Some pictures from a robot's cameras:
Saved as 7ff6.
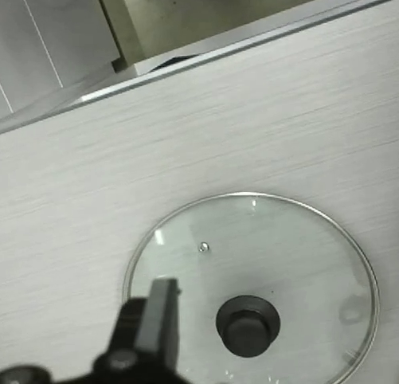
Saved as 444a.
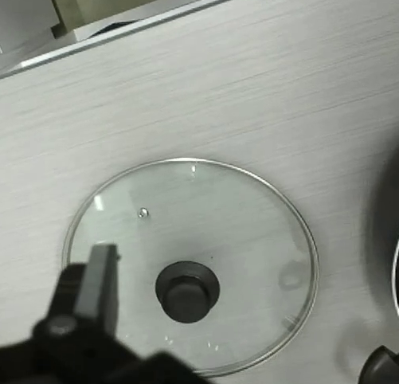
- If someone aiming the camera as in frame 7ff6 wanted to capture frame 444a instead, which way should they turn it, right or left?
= right
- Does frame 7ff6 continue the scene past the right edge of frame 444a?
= no
